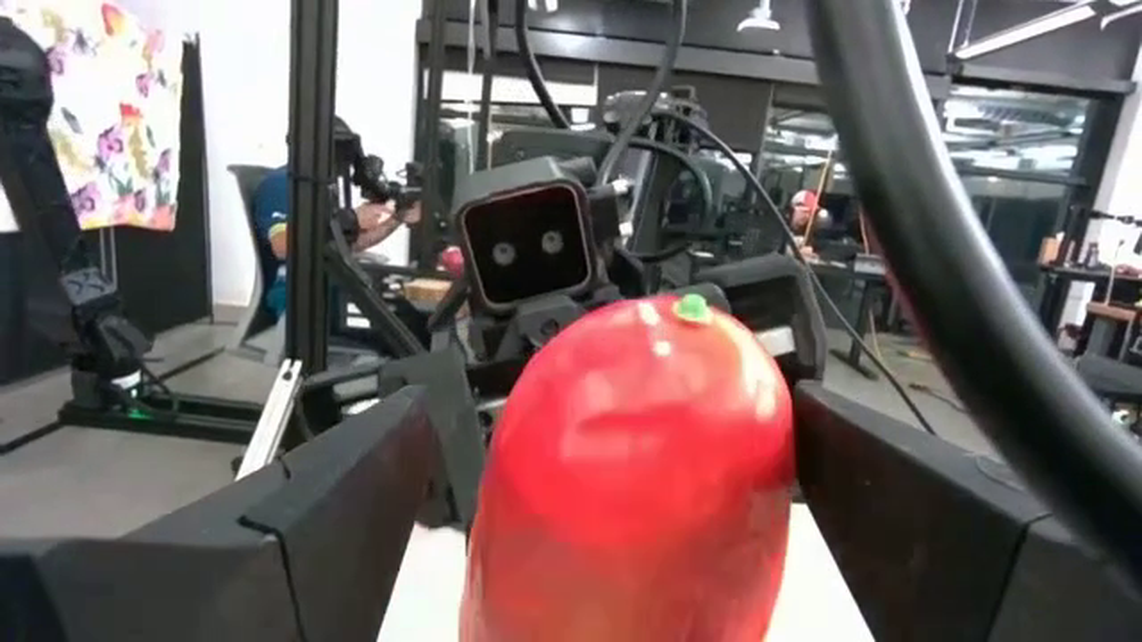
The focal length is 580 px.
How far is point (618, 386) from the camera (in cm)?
8.9
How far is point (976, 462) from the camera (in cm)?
7.5
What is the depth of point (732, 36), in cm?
464.1
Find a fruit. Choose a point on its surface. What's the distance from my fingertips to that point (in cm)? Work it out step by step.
Where the fingertips would meet: pixel (624, 415), depth ~ 10.9 cm
Fruit: pixel (628, 464), depth ~ 8.5 cm
Ahead = object depth - fingertip depth = 8.5 - 10.9 = -2.4 cm
Right of the fingertips ~ -0.2 cm
Down from the fingertips ~ 0.3 cm
Straight-line distance = sqrt(ahead**2 + right**2 + down**2) = sqrt((-2.4)**2 + (-0.2)**2 + 0.3**2) = 2.4 cm
